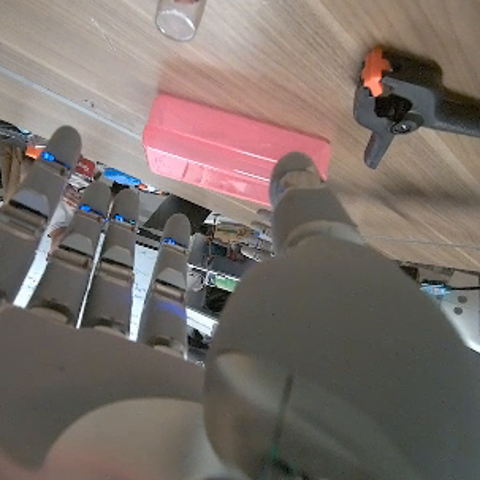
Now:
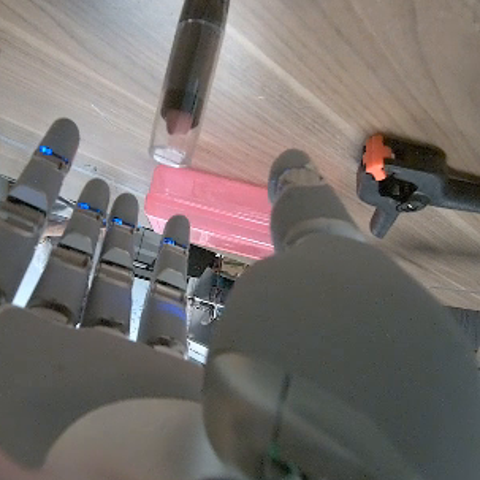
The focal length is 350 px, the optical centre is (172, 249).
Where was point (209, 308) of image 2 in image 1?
[202, 274]
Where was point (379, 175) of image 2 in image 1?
[376, 89]
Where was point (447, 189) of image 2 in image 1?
[440, 108]
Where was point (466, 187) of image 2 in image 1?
[458, 108]
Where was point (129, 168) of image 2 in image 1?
[126, 103]
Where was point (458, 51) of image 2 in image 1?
out of view
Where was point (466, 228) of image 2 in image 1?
[455, 165]
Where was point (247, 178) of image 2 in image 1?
[247, 110]
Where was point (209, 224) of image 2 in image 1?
[207, 156]
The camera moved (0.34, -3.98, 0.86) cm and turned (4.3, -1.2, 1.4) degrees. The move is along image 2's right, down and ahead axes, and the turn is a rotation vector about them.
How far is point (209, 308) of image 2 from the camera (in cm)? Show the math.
Match in image 1: (202, 274)
Lens distortion: small
Corrected for the turn = (202, 274) rotated by (-4.3, 1.2, -1.4) degrees = (211, 300)
Disparity in y = 300 - 308 = -8 px, too small to triangulate
Depth ≈ 258.9 cm
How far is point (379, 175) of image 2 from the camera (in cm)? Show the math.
Match in image 1: (376, 89)
Lens distortion: small, but non-square pixels can throw off triangulation
Depth ≈ 23.1 cm
